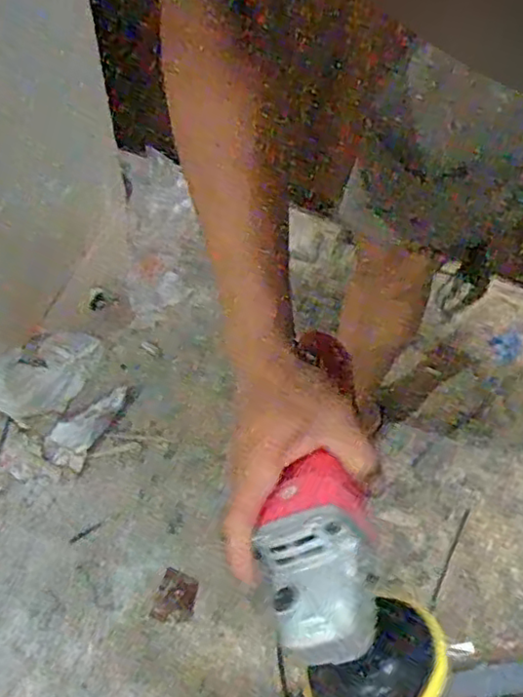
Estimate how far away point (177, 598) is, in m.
1.026
